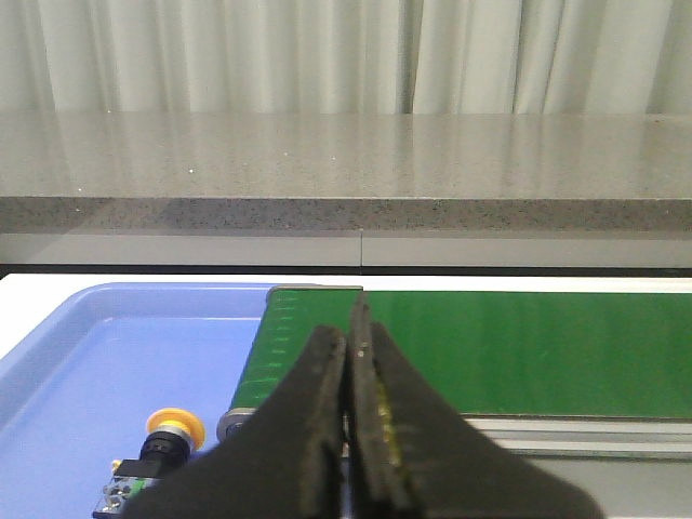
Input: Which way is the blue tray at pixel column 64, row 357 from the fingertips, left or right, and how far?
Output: left 0.233 m
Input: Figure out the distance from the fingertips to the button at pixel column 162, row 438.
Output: 0.261 m
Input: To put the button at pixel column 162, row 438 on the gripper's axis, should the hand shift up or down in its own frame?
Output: down
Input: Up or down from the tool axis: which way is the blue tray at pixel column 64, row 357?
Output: down
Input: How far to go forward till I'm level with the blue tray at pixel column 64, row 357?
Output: 0.294 m
